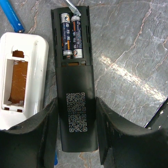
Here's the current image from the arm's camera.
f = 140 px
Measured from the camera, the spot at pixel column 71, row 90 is 14 cm away.
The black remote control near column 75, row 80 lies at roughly 14 cm from the camera.
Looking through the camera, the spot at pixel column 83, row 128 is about 14 cm away.
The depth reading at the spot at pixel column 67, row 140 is 14 cm.
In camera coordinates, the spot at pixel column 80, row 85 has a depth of 14 cm.
